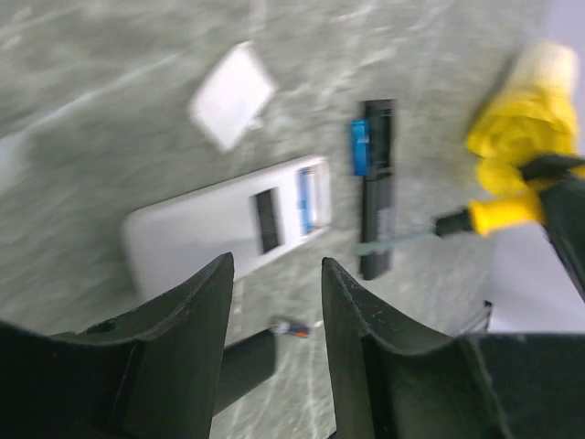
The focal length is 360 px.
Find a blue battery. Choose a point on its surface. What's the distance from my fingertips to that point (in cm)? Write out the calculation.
Where the fingertips would meet: pixel (277, 264), depth ≈ 14.9 cm
Blue battery: pixel (360, 127), depth ≈ 26.5 cm
Forward = object depth - fingertip depth = 26.5 - 14.9 = 11.6 cm
Right of the fingertips ≈ 5.7 cm
Down from the fingertips ≈ -8.8 cm
Straight-line distance = √(forward² + right² + down²) = √(11.6² + 5.7² + (-8.8)²) = 15.6 cm
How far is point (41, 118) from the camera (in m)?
0.13
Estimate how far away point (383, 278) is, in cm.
36.0
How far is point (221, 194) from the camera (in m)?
0.18
